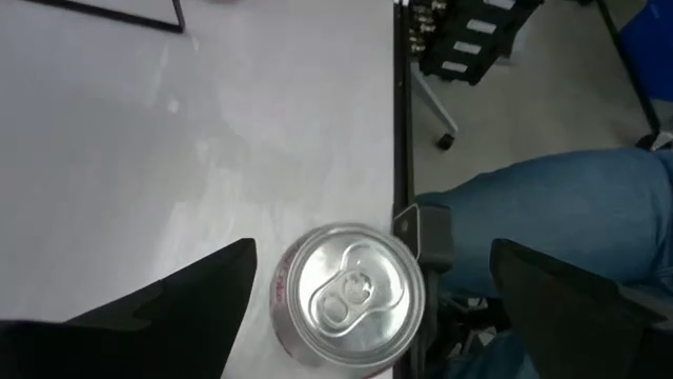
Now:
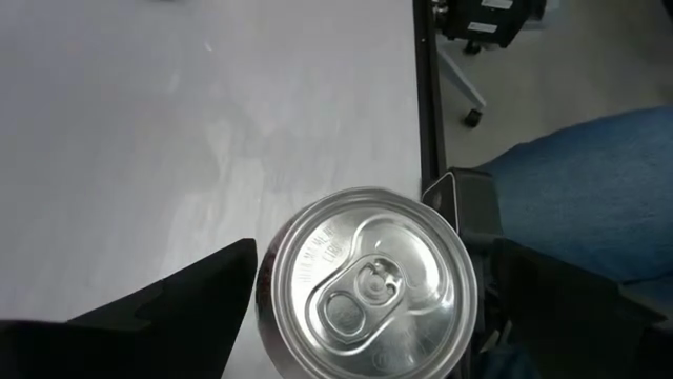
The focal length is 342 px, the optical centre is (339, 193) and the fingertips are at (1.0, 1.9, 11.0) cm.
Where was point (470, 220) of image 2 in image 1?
[429, 243]
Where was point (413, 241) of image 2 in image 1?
[384, 262]
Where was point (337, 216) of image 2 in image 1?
[331, 241]
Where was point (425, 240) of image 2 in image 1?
[392, 262]
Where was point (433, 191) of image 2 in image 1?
[402, 218]
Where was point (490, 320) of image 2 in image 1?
[451, 331]
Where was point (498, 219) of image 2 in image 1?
[452, 244]
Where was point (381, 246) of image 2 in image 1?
[361, 264]
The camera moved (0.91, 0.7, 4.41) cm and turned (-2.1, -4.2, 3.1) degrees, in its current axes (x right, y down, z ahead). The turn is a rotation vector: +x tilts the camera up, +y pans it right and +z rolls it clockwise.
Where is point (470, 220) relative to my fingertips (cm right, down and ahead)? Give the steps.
Match in image 1: (429, 243)
Lens distortion: small
With the camera's turn undone = (429, 243) rotated by (2.1, 4.2, -3.1) degrees = (458, 226)
Parallax in x = 458 - 470 = -12 px
Pixels from centre = 458 - 339 = 119 px
Depth = (focal length * move right - pixels from centre * move ahead) / parallax = (342 * 0.91 - 119 * 4.41) / (-12) = (311.22 - 524.79) / (-12) = -213.57 / (-12) = 17.8 cm
Right of the camera = (x - centre x) * depth / focal length = (470 - 339) * 17.8 / 342 = 6.8 cm
Down from the camera = (y - centre y) * depth / focal length = (220 - 193) * 17.8 / 342 = 1.4 cm
From the fingertips = (right, down, depth) - fingertips = (6.8, 1.4, 17.8) - (1.0, 1.9, 11.0) = (5.8, -0.5, 6.8) cm
If I closed now, would that point be between the fingertips? no
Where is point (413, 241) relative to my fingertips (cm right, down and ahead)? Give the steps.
Match in image 1: (384, 262)
Lens distortion: small
With the camera's turn undone = (384, 262) rotated by (2.1, 4.2, -3.1) degrees = (413, 247)
Parallax in y = 247 - 241 = 6 px, too small to triangulate
Depth: about 9.0 cm
Right of the camera = (x - centre x) * depth / focal length = (413 - 339) * 9.0 / 342 = 1.9 cm
Down from the camera = (y - centre y) * depth / focal length = (241 - 193) * 9.0 / 342 = 1.3 cm
From the fingertips = (right, down, depth) - fingertips = (1.9, 1.3, 9.0) - (1.0, 1.9, 11.0) = (0.9, -0.6, -2.0) cm
If I closed now, would that point be between the fingertips? maybe
